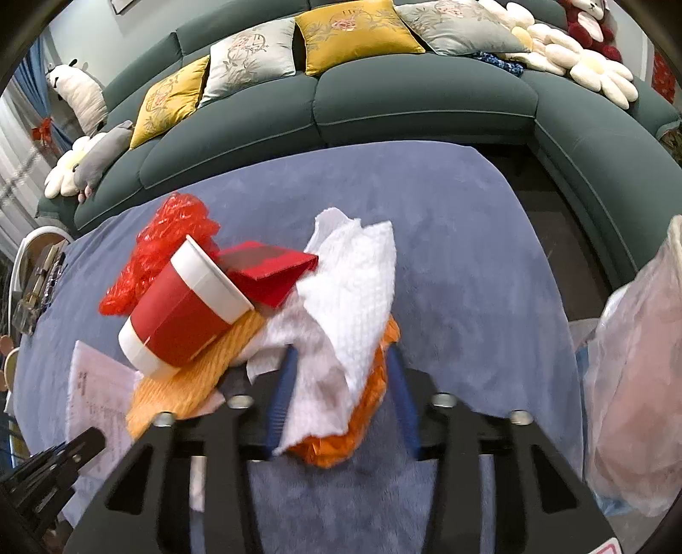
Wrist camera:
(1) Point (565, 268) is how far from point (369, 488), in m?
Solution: About 0.83 metres, straight-line.
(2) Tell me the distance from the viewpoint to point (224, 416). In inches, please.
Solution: About 3 inches.
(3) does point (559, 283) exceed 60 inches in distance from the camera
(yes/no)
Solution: No.
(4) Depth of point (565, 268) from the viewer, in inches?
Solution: It's about 23 inches away.
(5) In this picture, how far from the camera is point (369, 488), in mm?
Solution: I'd estimate 121 millimetres.
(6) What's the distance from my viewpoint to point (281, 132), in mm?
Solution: Looks like 652 millimetres.
